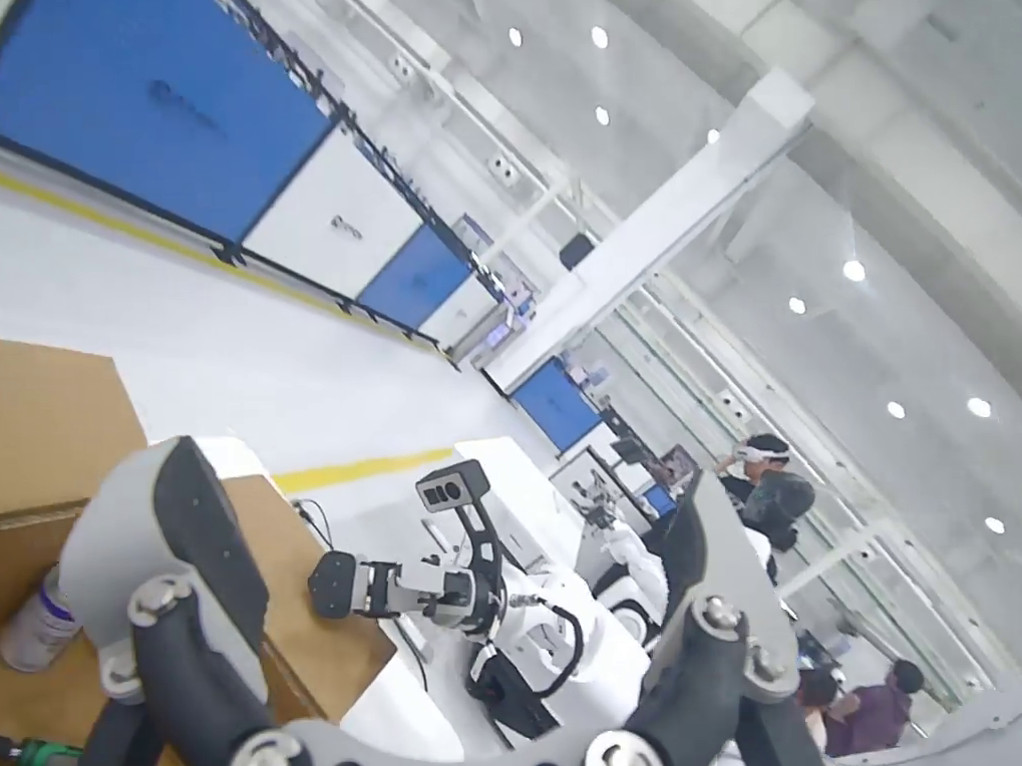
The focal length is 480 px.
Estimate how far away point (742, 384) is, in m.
6.504
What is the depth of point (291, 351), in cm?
282.1
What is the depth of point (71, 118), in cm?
183.3
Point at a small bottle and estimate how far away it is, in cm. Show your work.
Position in the image: (37, 635)
Endpoints: (22, 607), (67, 643)
Size in the image = sqrt((67 - 22)^2 + (643 - 607)^2) = 58 px
Physical size: about 4.1 cm
Distance = focal length * physical size / size in the image = 480 * 4.1 / 58 = 33.9 cm
